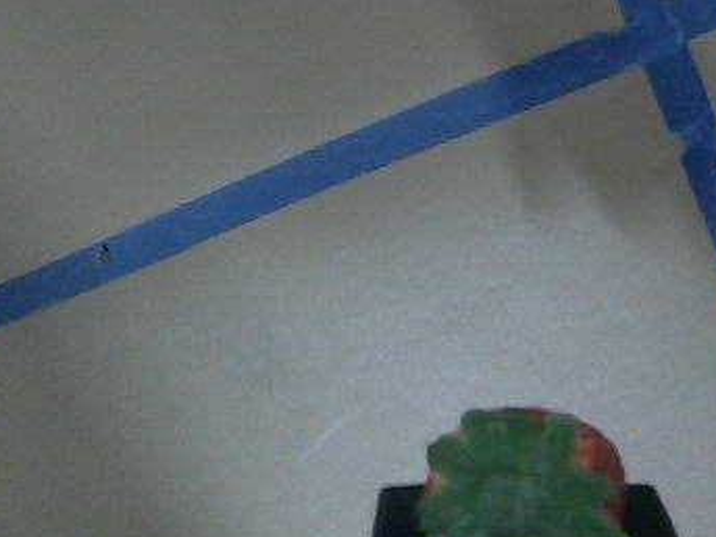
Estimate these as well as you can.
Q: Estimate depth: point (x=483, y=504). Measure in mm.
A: Around 137 mm
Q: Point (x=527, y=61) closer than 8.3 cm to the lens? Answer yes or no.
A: No
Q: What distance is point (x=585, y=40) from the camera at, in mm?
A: Around 195 mm
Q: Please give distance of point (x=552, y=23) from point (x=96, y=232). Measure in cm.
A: Around 11.8 cm
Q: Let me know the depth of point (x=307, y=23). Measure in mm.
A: Around 208 mm
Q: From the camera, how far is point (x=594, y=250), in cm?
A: Around 20.8 cm
